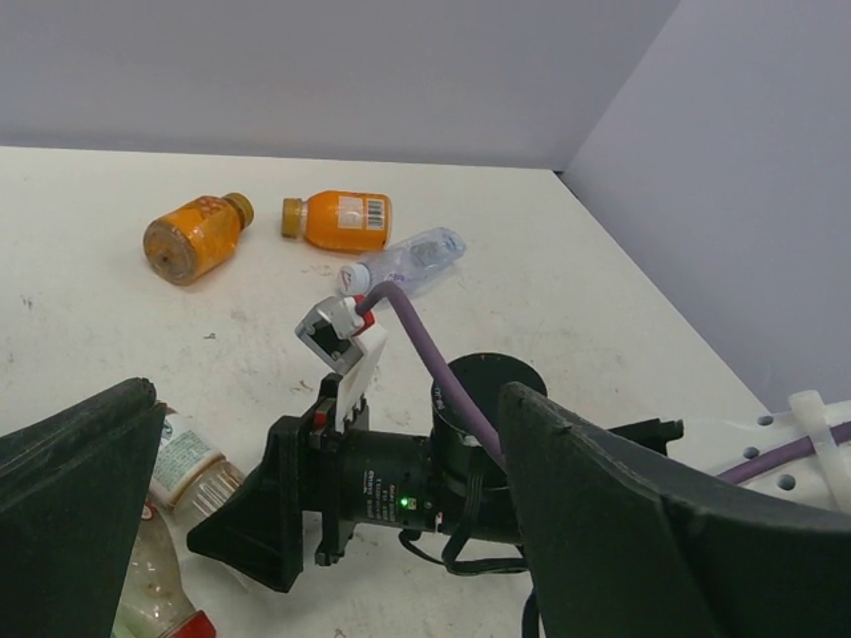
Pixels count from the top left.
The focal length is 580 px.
Operator: How far ahead of the fingertips, in the direction they point, is the white cap? Tell me briefly.
Robot: Around 32.0 centimeters forward.
Operator: In which lateral direction, left or right, does the white cap sit relative to the gripper? Tell me briefly.
Robot: Right, judging by the image.
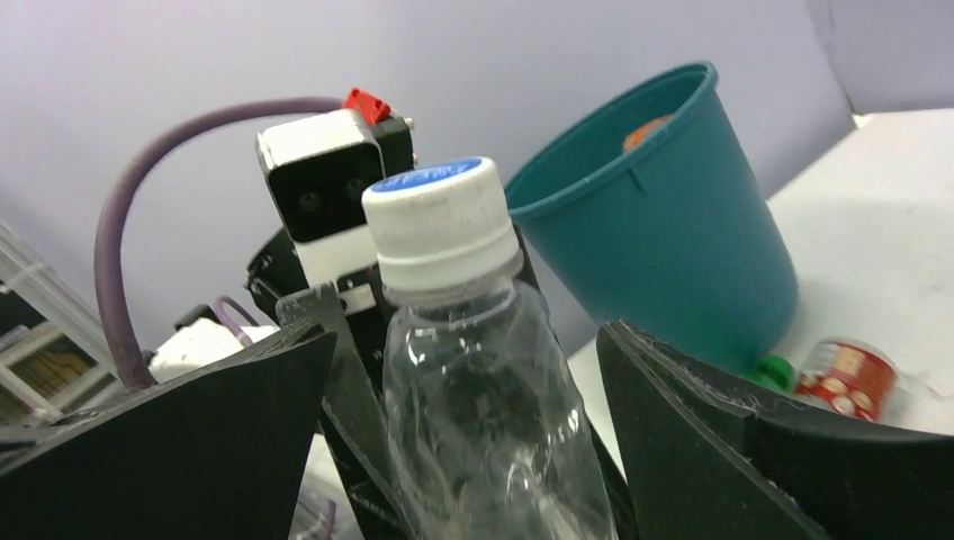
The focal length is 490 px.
Operator: How far ahead of the fingertips, in the direction they point, is the teal bin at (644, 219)? Tell me briefly.
Robot: Around 21.3 centimeters forward.
Operator: In which lateral direction, left or right, does the teal bin sit relative to the gripper? Tell me briefly.
Robot: Right, judging by the image.
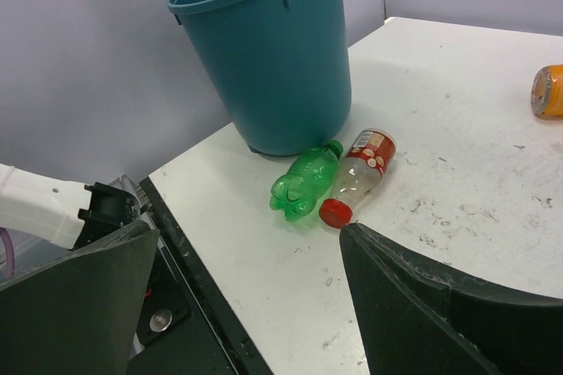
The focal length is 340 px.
Operator: How far ahead of the fingertips, in the direction they point, is the green bottle? Tell me briefly.
Robot: Around 19.5 centimeters forward.
Operator: In which lateral direction, left or right, does the round teal-blue plastic bin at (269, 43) sit relative to the gripper? Tell me briefly.
Robot: Right, judging by the image.
